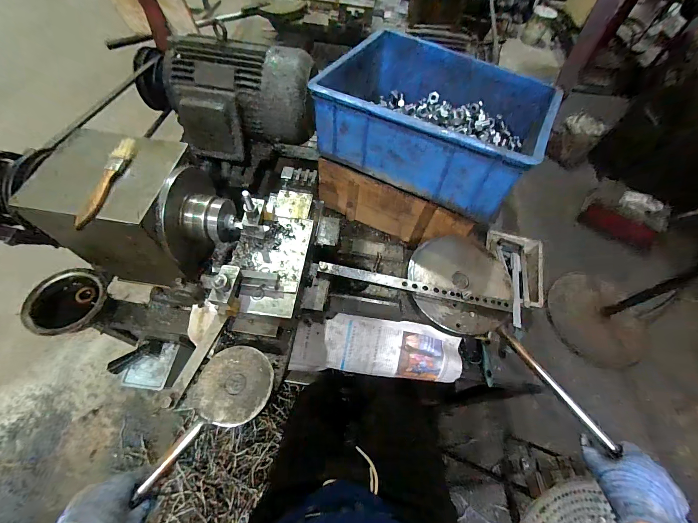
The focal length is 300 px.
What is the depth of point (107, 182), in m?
0.389
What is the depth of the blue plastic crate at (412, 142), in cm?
60.0
